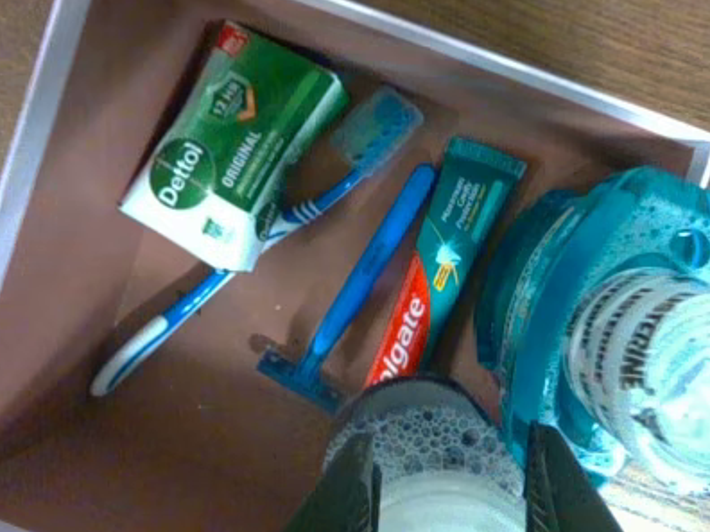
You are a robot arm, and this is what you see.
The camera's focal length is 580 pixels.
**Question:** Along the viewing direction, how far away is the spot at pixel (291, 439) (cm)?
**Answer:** 27.1

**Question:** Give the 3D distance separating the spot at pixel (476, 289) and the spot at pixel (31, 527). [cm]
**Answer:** 18.4

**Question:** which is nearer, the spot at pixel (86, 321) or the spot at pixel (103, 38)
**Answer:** spot at pixel (103, 38)

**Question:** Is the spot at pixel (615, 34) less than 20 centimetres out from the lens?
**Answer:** no

